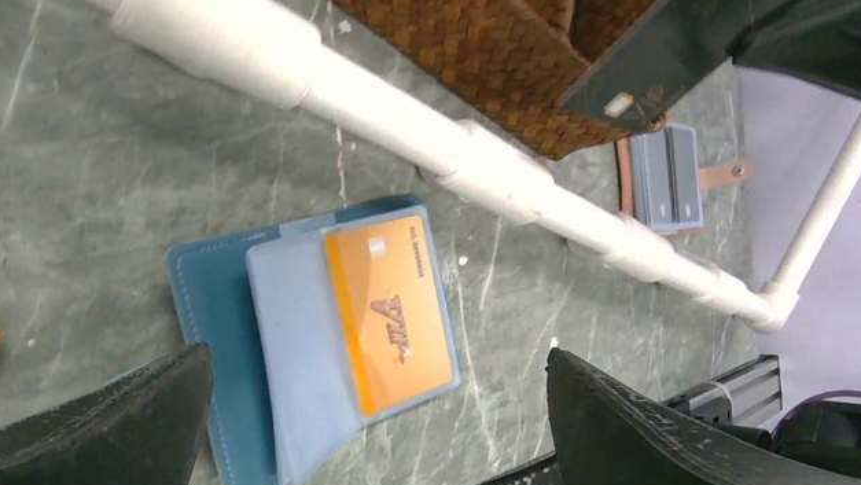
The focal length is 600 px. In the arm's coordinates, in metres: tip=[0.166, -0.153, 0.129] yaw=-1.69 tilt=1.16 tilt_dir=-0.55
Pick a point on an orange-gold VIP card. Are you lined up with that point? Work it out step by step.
Orange-gold VIP card: at (393, 312)
Spot straight below the gripper: (179, 353)
Error right in the picture: about 0.092 m
Error up in the picture: about 0.019 m
Picture right, in the arm's axes = (cos(yaw), sin(yaw)) = (cos(-1.69), sin(-1.69)) = (-0.119, -0.993)
Picture up, in the arm's axes = (-sin(yaw), cos(yaw)) = (0.993, -0.119)
Move = error right * picture right + error up * picture up = 0.092 * (-0.119, -0.993) + 0.019 * (0.993, -0.119) = (0.008, -0.094) m
Goal = tip + move = (0.166, -0.153) + (0.008, -0.094) = (0.174, -0.247) m
Distance to move = sqrt(0.008^2 + (-0.094)^2) = 0.094 m
Lined up (within 0.02 m)? 0.094 >= 0.02, so no
